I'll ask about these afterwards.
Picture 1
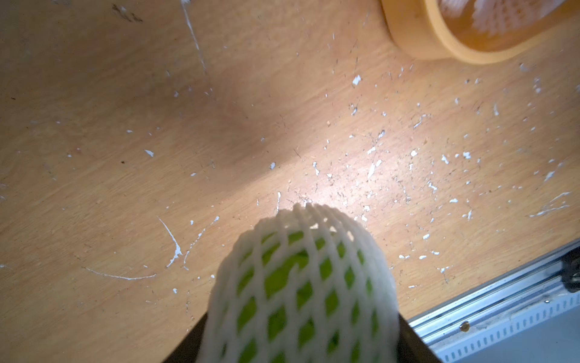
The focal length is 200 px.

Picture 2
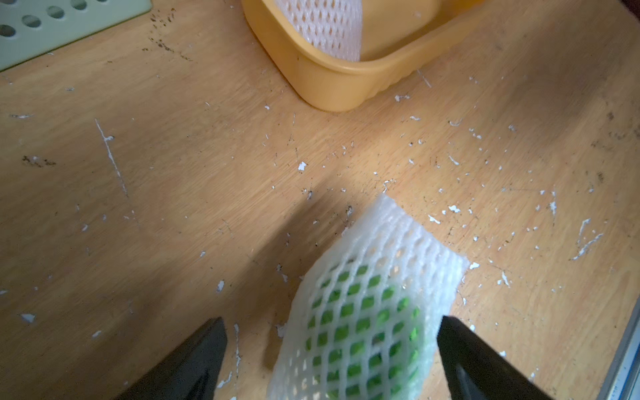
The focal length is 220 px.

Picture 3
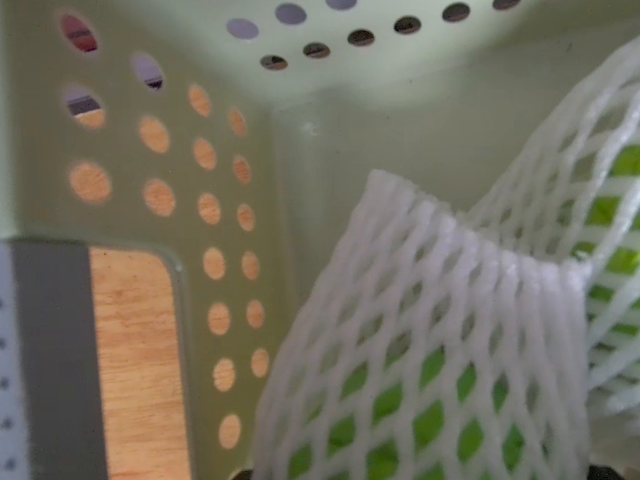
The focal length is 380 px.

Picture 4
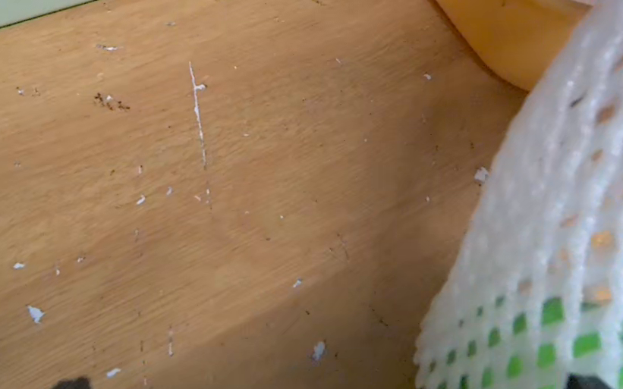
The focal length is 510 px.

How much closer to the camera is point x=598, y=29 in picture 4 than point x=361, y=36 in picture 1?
6.6 cm
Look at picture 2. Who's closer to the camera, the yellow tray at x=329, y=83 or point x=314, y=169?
the yellow tray at x=329, y=83
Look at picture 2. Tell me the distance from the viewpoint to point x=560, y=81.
about 27.7 cm
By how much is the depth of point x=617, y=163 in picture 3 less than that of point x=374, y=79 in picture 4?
18.8 cm
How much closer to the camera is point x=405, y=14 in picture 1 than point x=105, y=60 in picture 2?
3.6 cm
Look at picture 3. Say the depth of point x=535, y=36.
about 11.1 cm
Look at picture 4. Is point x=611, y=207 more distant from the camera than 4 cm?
yes
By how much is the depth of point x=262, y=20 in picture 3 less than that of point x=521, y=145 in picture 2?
13.0 cm
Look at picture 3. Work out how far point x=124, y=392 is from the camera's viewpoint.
about 17.2 cm
